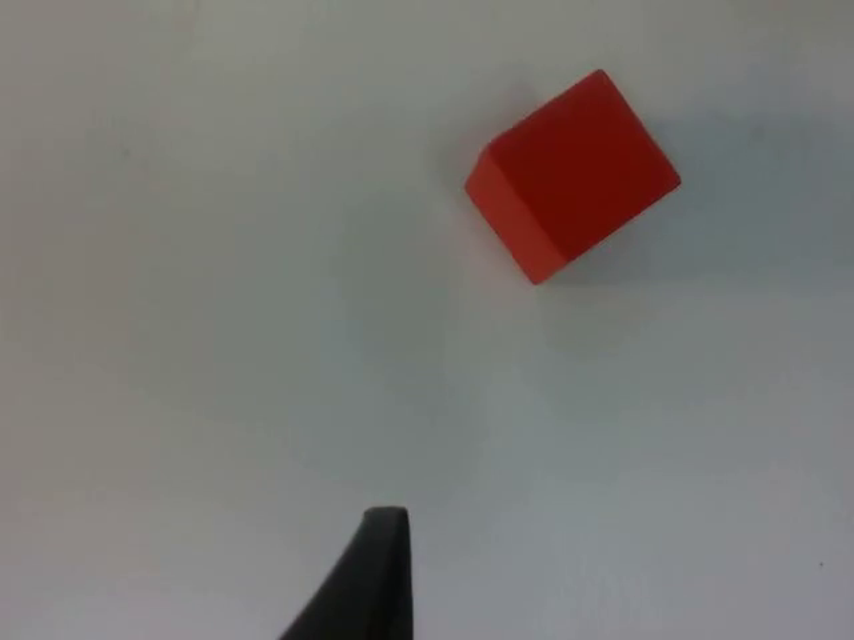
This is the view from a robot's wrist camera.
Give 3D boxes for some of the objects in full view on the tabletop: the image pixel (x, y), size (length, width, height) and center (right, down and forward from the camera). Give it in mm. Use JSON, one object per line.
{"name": "red cube", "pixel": [558, 183], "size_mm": [53, 48, 47], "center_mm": [49, -48, 299]}

